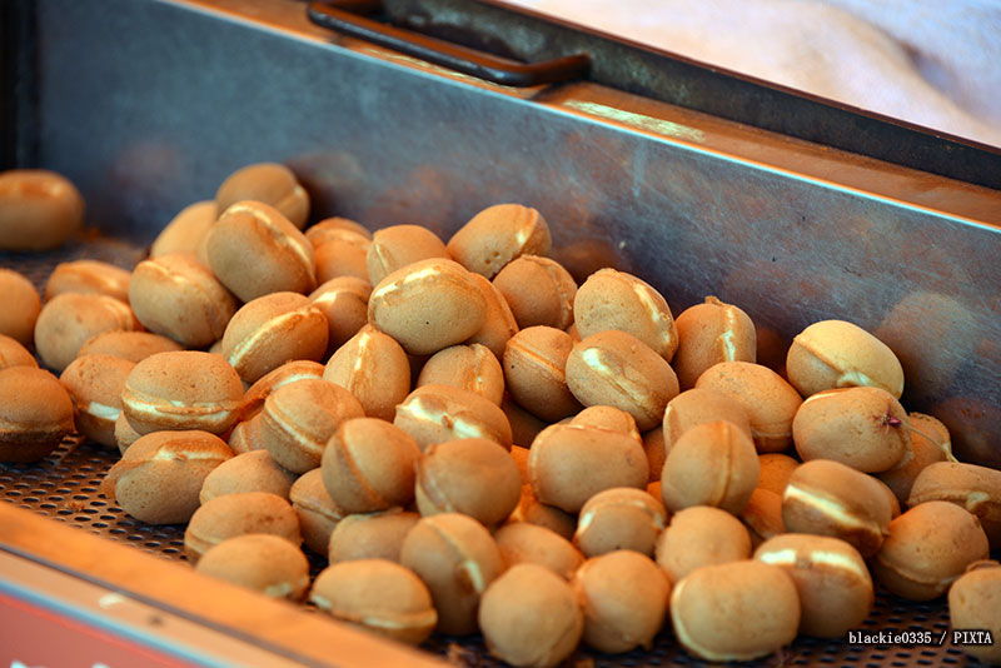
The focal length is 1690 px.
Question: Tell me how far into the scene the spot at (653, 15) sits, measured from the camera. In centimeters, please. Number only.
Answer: 77.5

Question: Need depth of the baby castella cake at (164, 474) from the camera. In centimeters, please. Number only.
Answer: 63.5

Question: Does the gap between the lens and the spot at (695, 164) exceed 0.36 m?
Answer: Yep

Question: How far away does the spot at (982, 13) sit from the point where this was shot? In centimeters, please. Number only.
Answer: 69.3

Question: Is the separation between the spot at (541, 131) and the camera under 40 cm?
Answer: Nope

